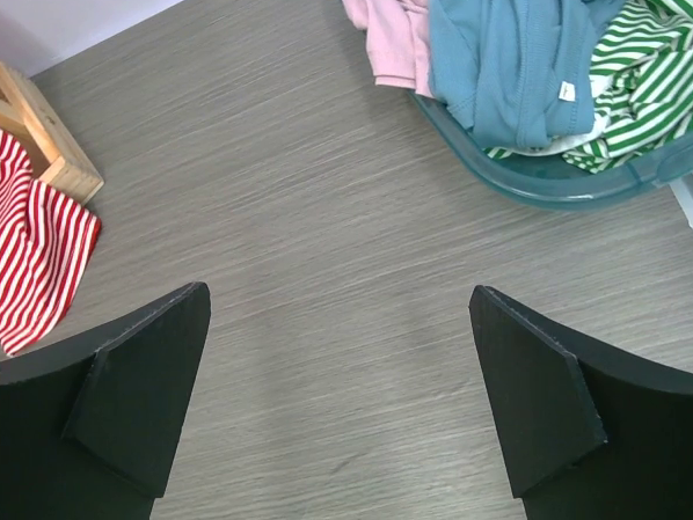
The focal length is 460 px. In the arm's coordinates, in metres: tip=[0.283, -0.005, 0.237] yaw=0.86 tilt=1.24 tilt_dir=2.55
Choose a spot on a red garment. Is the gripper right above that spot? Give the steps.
Red garment: at (34, 235)
Spot straight below the gripper: (438, 357)
Error right in the picture ≈ -0.378 m
Error up in the picture ≈ 0.119 m
Picture right, in the arm's axes = (cos(yaw), sin(yaw)) = (cos(0.86), sin(0.86)) = (0.652, 0.758)
Picture up, in the arm's axes = (-sin(yaw), cos(yaw)) = (-0.758, 0.652)
Move = error right × picture right + error up × picture up = -0.378 × (0.652, 0.758) + 0.119 × (-0.758, 0.652) = (-0.337, -0.209) m
New position = tip + move = (0.283, -0.005) + (-0.337, -0.209) = (-0.054, -0.214) m
Distance to move = √((-0.337)² + (-0.209)²) = 0.397 m
Lined up (within 0.02 m)? 0.397 ≥ 0.02, so no
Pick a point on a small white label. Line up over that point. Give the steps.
Small white label: at (567, 94)
Spot straight below the gripper: (438, 357)
Error right in the picture ≈ 0.106 m
Error up in the picture ≈ 0.157 m
Picture right, in the arm's axes = (cos(yaw), sin(yaw)) = (cos(0.86), sin(0.86)) = (0.652, 0.758)
Picture up, in the arm's axes = (-sin(yaw), cos(yaw)) = (-0.758, 0.652)
Move = error right × picture right + error up × picture up = 0.106 × (0.652, 0.758) + 0.157 × (-0.758, 0.652) = (-0.050, 0.183) m
New position = tip + move = (0.283, -0.005) + (-0.050, 0.183) = (0.233, 0.178) m
Distance to move = √((-0.050)² + 0.183²) = 0.190 m
Already lined up (within 0.02 m)? 0.190 ≥ 0.02, so no
